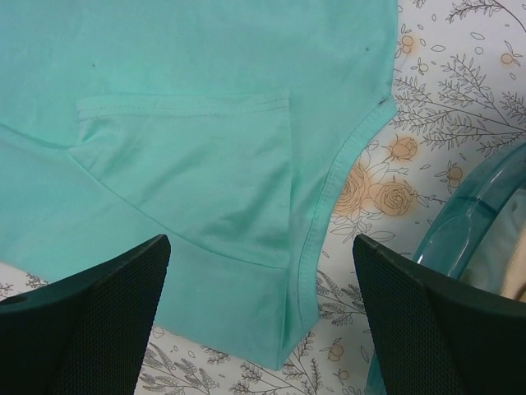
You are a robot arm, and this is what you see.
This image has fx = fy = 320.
**Left/right offset of the teal shirt at (205, 132) with respect to the end effector?**
44 mm to the left.

**distance from camera to the teal shirt at (205, 132)?**
Approx. 250 mm.

